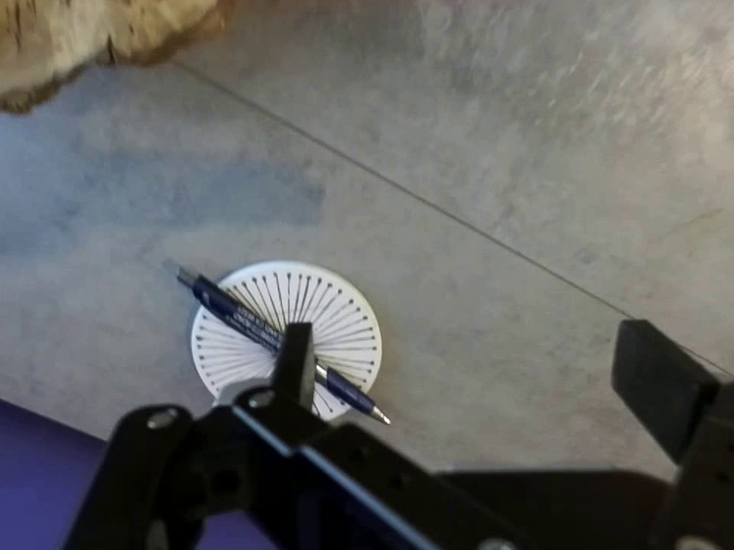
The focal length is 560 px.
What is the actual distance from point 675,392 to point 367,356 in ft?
0.641

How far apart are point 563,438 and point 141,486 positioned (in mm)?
312

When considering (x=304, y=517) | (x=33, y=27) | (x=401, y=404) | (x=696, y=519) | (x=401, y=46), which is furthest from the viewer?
(x=401, y=404)

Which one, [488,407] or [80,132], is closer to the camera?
[80,132]

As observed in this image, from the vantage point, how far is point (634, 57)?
0.858ft

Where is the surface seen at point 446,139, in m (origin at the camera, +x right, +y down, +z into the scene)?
(0.038, -0.066, 0.274)

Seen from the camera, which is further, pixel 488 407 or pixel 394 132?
pixel 488 407

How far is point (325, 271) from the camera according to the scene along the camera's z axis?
295 mm

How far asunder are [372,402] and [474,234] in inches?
4.38

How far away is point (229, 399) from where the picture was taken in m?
0.323

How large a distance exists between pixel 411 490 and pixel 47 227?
0.895 feet

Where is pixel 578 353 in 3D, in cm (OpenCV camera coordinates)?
(12.1, 4.5, 32.4)

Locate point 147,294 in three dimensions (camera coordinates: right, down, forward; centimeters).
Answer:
(-11.9, 1.1, 30.3)

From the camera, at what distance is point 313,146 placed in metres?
0.274

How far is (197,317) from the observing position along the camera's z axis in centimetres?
30.3

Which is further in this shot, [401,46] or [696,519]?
[401,46]

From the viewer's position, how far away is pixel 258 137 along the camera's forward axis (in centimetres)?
27.2

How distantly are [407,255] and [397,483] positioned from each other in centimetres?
21.7

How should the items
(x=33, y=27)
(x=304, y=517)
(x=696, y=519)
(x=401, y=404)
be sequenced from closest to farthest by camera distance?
1. (x=696, y=519)
2. (x=304, y=517)
3. (x=33, y=27)
4. (x=401, y=404)

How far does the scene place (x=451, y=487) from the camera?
0.082m

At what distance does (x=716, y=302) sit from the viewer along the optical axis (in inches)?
12.35

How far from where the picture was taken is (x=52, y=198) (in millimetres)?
281

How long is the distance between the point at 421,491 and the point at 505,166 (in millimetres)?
224
